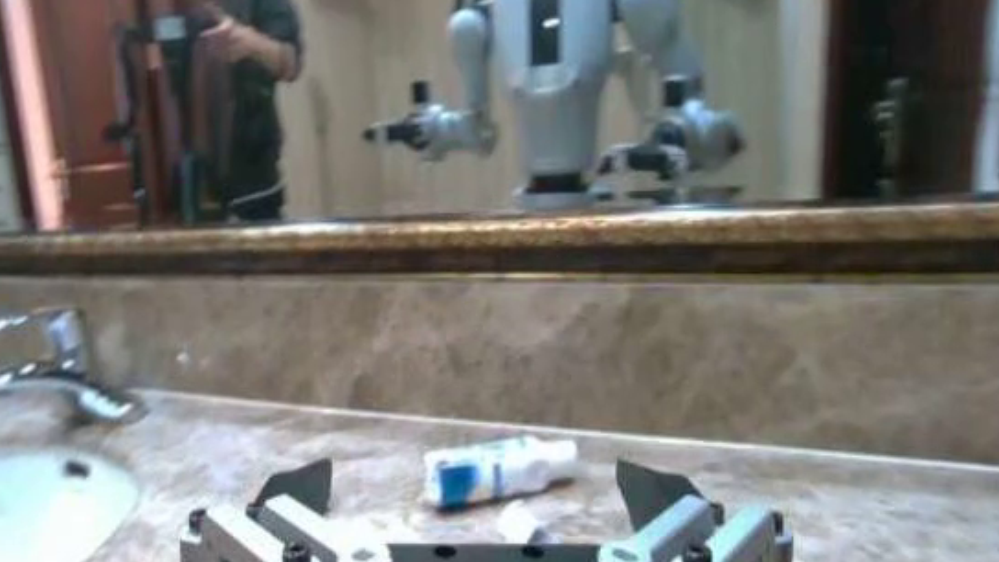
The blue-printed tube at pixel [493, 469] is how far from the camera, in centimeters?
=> 53.7 cm
